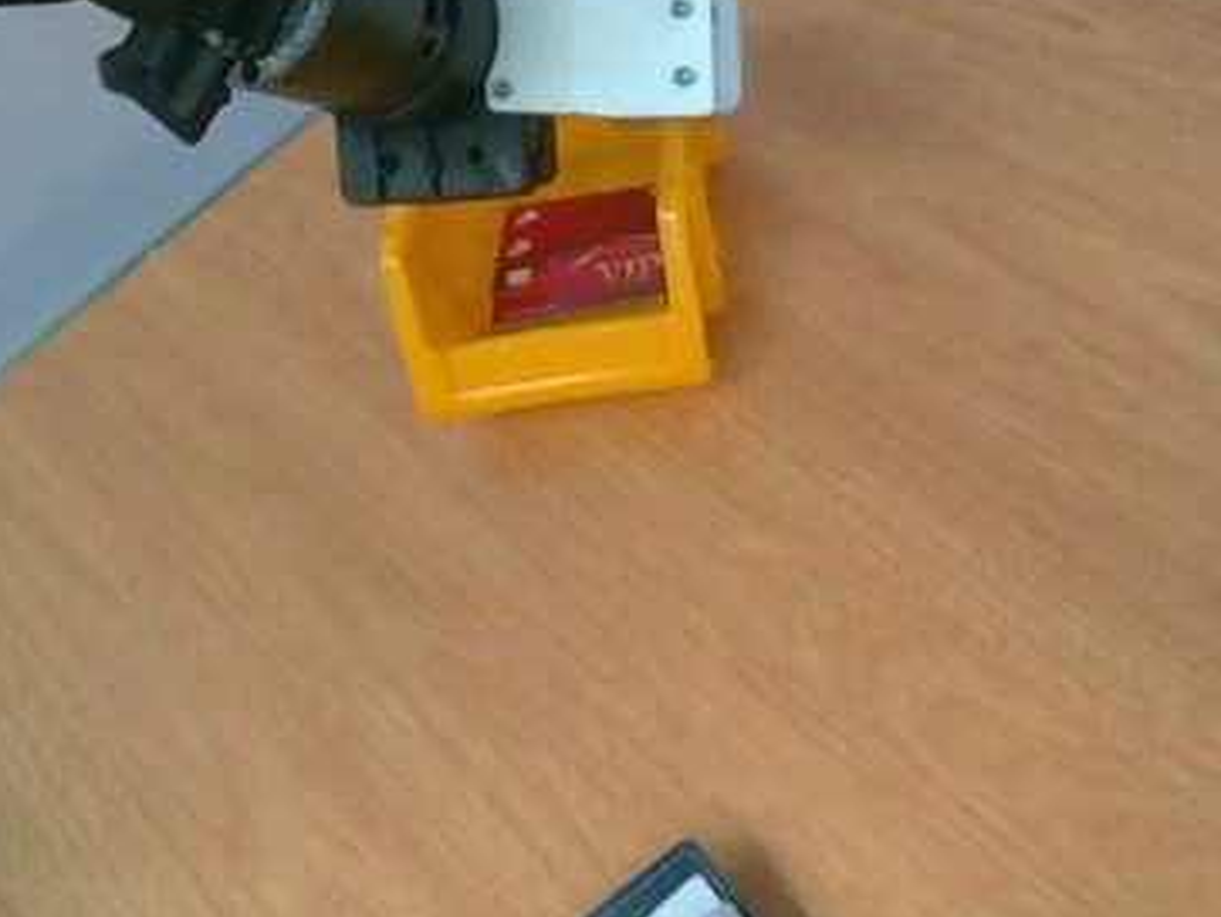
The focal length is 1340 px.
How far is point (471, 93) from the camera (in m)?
0.392
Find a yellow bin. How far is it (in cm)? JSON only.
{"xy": [573, 292], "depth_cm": 57.7}
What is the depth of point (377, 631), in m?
0.518
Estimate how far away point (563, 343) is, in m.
0.515
